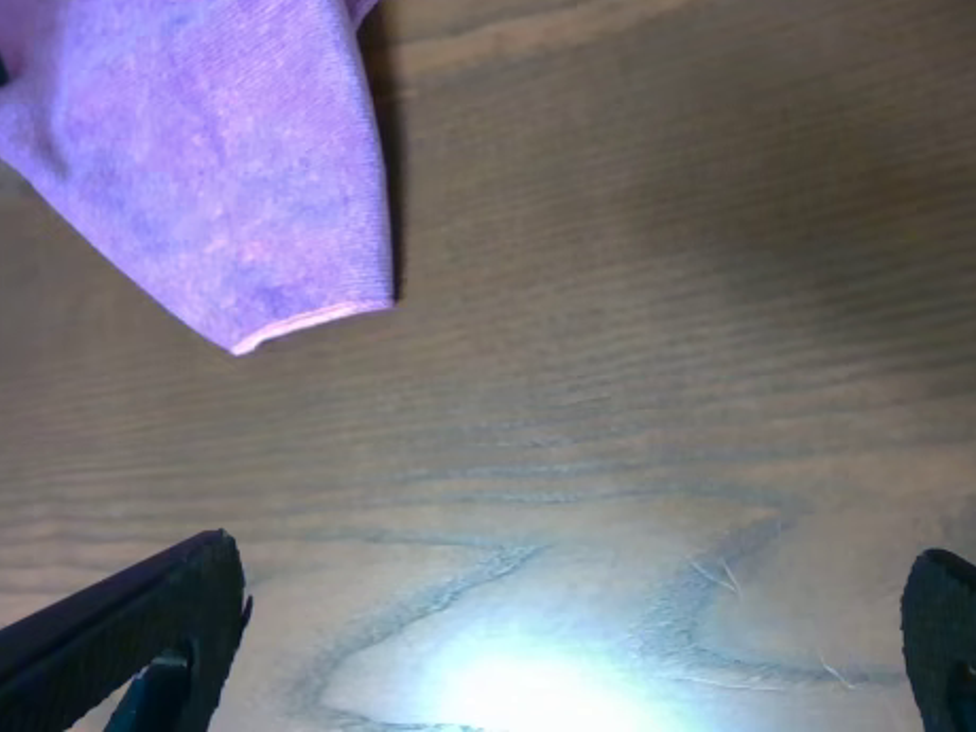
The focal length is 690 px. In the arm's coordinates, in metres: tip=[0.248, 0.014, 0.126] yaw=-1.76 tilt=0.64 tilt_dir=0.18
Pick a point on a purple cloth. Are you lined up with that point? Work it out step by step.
Purple cloth: at (179, 117)
Where the gripper would land if lowered straight down: (682, 520)
Offset right in the picture ≈ -0.204 m
Offset up in the picture ≈ 0.162 m
Picture right, in the arm's axes = (cos(yaw), sin(yaw)) = (cos(-1.76), sin(-1.76)) = (-0.188, -0.982)
Picture up, in the arm's axes = (-sin(yaw), cos(yaw)) = (0.982, -0.188)
Move = offset right × picture right + offset up × picture up = -0.204 × (-0.188, -0.982) + 0.162 × (0.982, -0.188) = (0.197, 0.170) m
Goal = tip + move = (0.248, 0.014) + (0.197, 0.170) = (0.445, 0.184) m
Length of the move = √(0.197² + 0.170²) = 0.260 m
Lined up (within 0.02 m)? 0.260 ≥ 0.02, so no
